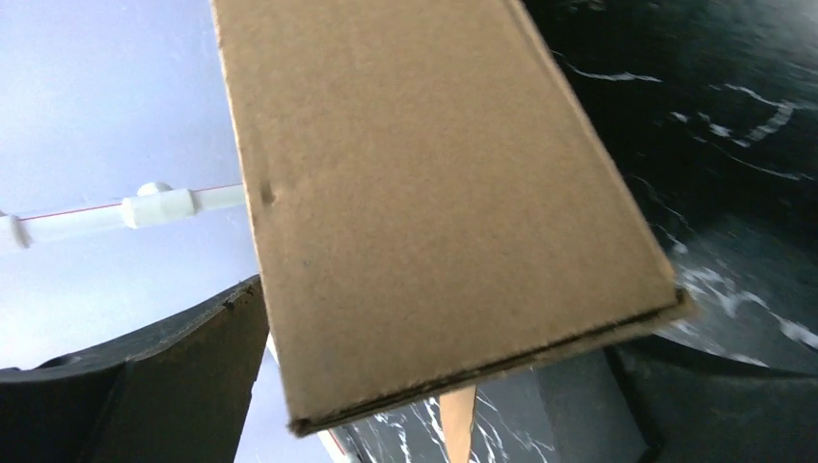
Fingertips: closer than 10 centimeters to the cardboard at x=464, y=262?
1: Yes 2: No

1: Yes

